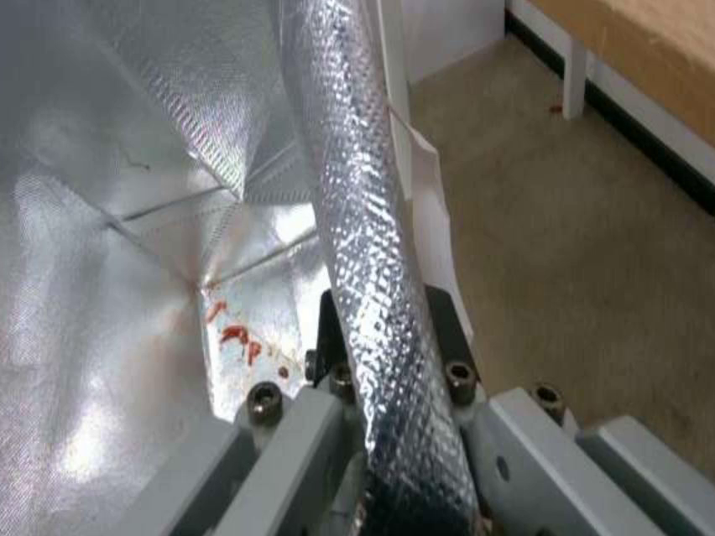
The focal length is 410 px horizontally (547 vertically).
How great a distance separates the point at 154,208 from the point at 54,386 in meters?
0.093

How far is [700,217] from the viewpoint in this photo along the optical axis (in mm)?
938

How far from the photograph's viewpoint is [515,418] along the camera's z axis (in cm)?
8.3

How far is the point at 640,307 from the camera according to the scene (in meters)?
0.870

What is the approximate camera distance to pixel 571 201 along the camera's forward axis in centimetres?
105.5

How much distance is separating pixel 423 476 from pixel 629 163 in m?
1.223

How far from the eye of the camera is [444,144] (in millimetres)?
1303

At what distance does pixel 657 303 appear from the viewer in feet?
2.840

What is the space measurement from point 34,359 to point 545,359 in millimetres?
872

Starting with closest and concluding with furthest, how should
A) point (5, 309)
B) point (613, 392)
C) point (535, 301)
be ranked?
point (5, 309), point (613, 392), point (535, 301)

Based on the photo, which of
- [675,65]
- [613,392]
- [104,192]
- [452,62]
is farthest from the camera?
[452,62]

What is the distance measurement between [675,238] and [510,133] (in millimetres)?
478

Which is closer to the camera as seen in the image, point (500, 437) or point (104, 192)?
point (500, 437)

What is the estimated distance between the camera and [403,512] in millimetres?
84

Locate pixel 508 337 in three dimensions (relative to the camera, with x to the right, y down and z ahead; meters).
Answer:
(0.335, 0.116, 0.909)

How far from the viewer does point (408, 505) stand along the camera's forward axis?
3.32 inches

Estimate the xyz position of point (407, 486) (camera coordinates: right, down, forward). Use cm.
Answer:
(1.0, 3.4, 8.5)

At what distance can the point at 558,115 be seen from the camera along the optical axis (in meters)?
1.228

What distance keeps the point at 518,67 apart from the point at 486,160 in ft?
1.218

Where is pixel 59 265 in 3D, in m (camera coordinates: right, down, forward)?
(-0.171, -0.001, 0.225)

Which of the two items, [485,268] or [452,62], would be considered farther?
[452,62]

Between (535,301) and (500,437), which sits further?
(535,301)

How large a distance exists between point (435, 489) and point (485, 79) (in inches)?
58.85
